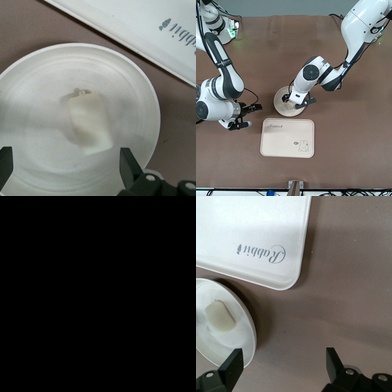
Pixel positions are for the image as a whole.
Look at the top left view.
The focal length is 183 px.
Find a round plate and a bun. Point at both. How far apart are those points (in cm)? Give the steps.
Round plate: at (20, 116), depth ≈ 19.0 cm
Bun: at (88, 124), depth ≈ 20.4 cm
Difference in the image plane ≈ 7.2 cm
Depth difference = 20.4 - 19.0 = 1.4 cm
Distance = sqrt(difference in the image plane^2 + depth difference^2) = sqrt(7.2^2 + 1.4^2) = 7.3 cm
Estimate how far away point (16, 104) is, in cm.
18.3
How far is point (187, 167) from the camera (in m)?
0.265
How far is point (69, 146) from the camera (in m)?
0.215
